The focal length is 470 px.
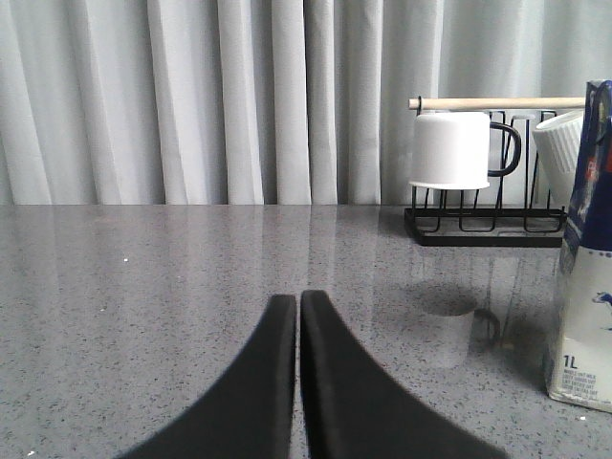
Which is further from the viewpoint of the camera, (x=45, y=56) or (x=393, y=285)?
(x=45, y=56)

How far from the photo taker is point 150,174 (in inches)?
31.01

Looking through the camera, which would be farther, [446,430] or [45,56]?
[45,56]

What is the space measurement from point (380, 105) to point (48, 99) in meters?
0.526

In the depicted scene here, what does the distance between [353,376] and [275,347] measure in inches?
0.67

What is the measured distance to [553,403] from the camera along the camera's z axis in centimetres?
30.2

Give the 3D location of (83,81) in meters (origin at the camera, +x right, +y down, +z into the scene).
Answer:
(-0.338, -0.192, 0.717)

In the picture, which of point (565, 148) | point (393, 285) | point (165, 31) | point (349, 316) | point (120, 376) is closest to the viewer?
point (120, 376)

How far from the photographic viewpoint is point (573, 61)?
0.704 meters

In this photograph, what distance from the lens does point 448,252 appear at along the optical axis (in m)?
0.554

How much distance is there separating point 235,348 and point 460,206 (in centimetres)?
42.5

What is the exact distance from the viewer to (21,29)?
0.718 meters

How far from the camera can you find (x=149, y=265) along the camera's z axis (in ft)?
1.714

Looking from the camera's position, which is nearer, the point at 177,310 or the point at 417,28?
the point at 177,310

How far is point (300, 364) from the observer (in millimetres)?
101

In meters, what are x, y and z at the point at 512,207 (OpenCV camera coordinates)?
(0.304, -0.002, 0.698)

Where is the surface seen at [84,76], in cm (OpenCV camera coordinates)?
(-33.5, -19.9, 71.4)

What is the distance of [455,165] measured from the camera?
53.5 cm

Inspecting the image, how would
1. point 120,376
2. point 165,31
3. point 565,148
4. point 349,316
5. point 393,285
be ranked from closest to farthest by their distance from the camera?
point 120,376 < point 349,316 < point 393,285 < point 565,148 < point 165,31

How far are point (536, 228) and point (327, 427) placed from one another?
63.7 cm

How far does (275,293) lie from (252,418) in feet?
1.320

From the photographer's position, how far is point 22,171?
0.762 m

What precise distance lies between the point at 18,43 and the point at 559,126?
76.5 centimetres
